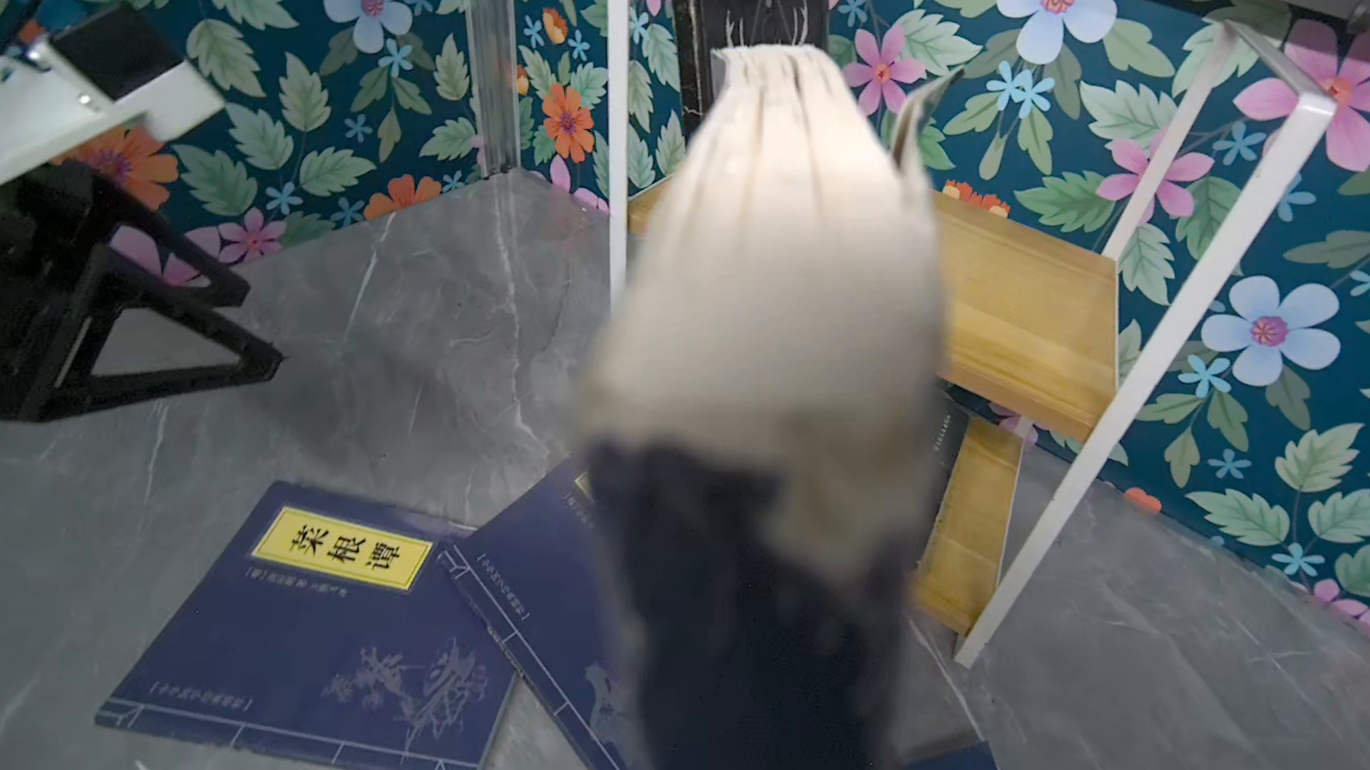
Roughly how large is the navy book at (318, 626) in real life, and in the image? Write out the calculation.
Physical size ≈ 17.9 cm
Edge pixels: (184, 602), (506, 660)
Size in pixels = √((506 - 184)² + (660 - 602)²) = 327 px
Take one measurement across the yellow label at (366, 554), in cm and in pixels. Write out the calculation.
Physical size ≈ 9.3 cm
Edge pixels: (267, 531), (420, 568)
Size in pixels = √((420 - 267)² + (568 - 531)²) = 157 px
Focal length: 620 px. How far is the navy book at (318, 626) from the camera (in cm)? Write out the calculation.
Distance from the camera = focal length · physical size / size in pixels = 620 · 17.9 / 327 = 33.9 cm
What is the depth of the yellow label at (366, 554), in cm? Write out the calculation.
Distance from the camera = focal length · physical size / size in pixels = 620 · 9.3 / 157 = 36.7 cm
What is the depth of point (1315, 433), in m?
0.51
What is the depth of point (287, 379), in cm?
48.7
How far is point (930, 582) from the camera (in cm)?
41.8
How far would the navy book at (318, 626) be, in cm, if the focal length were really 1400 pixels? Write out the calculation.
Distance from the camera = focal length · physical size / size in pixels = 1400 · 17.9 / 327 = 76.6 cm
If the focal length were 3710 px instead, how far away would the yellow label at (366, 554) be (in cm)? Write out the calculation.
Distance from the camera = focal length · physical size / size in pixels = 3710 · 9.3 / 157 = 219.8 cm
